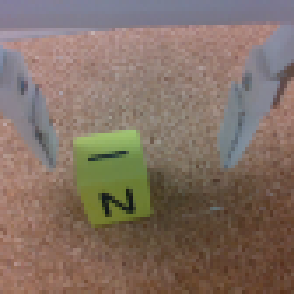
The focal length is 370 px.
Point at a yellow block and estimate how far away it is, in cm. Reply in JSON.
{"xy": [110, 173], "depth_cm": 17.6}
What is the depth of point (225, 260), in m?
0.179
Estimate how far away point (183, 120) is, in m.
0.249
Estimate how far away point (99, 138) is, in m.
0.191
